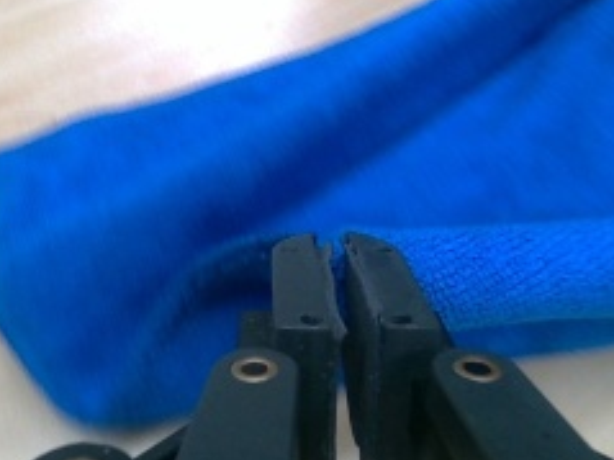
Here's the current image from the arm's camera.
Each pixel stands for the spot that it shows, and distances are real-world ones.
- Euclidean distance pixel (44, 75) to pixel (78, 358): 5 in
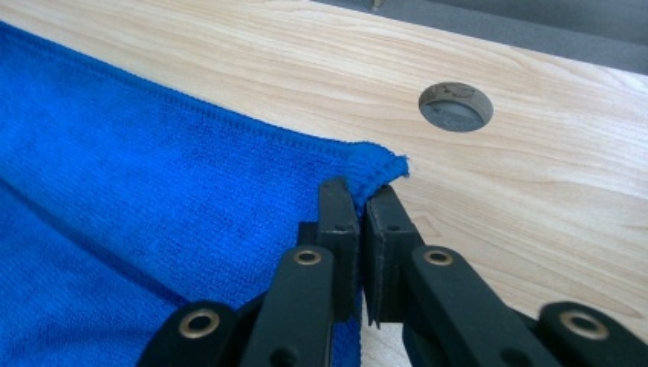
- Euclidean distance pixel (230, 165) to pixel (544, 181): 7 in
